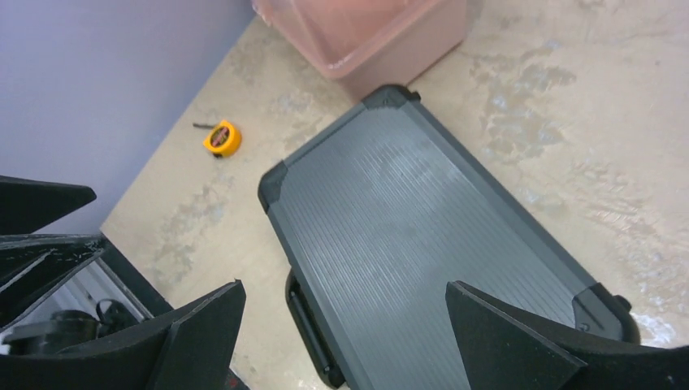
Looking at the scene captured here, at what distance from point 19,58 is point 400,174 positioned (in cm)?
56.8

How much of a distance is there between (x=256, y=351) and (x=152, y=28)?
0.57 m

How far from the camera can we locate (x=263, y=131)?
1.907 ft

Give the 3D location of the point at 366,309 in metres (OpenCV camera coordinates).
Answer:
(0.013, 0.096, 0.307)

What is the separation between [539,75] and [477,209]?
247mm

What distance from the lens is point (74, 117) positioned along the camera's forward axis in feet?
1.86

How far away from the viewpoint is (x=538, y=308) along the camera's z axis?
259 millimetres

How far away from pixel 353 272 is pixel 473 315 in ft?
0.71

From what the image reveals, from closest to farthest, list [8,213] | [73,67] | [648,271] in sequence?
1. [8,213]
2. [648,271]
3. [73,67]

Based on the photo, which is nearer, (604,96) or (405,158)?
(405,158)

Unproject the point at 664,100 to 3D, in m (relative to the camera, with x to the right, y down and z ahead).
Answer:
(0.336, -0.107, 0.374)

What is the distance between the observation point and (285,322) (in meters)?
0.44

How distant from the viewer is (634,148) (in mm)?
367

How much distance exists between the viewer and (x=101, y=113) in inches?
23.46

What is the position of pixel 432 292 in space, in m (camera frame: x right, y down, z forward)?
(0.068, 0.076, 0.292)

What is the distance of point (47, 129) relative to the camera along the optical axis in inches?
21.54

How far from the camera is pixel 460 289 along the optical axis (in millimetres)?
126

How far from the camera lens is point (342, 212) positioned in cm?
35.3

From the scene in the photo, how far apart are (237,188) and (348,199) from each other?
0.26 metres

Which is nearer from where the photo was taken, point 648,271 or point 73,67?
point 648,271

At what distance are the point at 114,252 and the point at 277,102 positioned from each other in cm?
38.2

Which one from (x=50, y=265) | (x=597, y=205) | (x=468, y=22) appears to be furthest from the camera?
(x=468, y=22)
